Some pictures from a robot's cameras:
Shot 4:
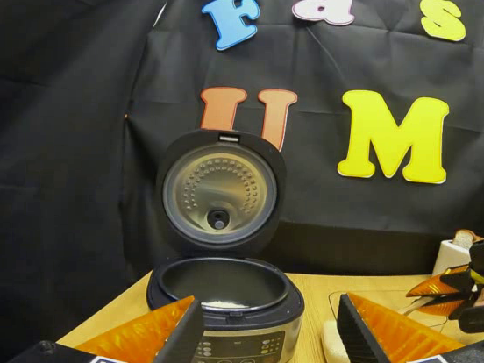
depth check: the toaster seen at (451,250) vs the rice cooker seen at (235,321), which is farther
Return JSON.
{"answer": "toaster"}
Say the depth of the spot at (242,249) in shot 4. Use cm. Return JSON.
{"answer_cm": 48.4}
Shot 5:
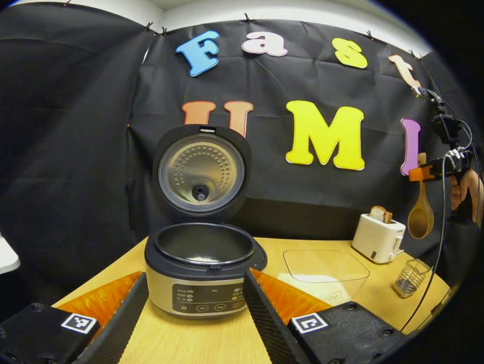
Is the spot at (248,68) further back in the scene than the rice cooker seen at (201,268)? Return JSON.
{"answer": true}
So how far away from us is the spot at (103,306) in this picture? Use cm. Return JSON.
{"answer_cm": 6.7}
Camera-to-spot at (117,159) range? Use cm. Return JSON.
{"answer_cm": 74.7}
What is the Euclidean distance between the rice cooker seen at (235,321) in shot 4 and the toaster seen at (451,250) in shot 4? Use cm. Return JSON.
{"answer_cm": 63.3}
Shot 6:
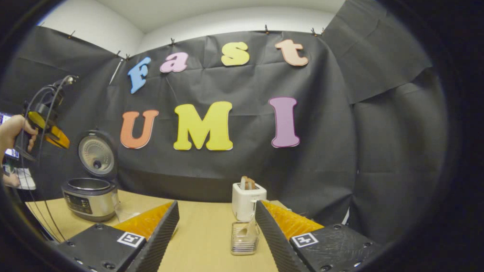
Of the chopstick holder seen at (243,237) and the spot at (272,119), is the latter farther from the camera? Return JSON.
{"answer": true}
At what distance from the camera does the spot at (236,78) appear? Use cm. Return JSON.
{"answer_cm": 91.5}
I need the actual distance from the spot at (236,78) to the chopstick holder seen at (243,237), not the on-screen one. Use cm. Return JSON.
{"answer_cm": 92.1}
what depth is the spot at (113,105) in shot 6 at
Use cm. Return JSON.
{"answer_cm": 89.6}
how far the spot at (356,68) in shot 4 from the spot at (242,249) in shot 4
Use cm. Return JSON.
{"answer_cm": 66.1}
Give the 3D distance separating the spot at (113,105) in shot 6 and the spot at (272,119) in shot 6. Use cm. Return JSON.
{"answer_cm": 116.7}
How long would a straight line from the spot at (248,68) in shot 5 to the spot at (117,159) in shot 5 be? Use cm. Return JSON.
{"answer_cm": 75.5}
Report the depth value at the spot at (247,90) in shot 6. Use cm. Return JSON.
{"answer_cm": 88.5}
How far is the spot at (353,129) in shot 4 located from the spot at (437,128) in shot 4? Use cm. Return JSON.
{"answer_cm": 25.2}
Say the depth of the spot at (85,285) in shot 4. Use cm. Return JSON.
{"answer_cm": 78.5}
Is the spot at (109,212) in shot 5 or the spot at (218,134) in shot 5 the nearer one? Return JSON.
{"answer": "spot at (218,134) in shot 5"}
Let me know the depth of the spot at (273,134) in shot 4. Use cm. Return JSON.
{"answer_cm": 79.9}
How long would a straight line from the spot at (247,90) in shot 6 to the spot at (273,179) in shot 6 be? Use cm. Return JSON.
{"answer_cm": 58.3}
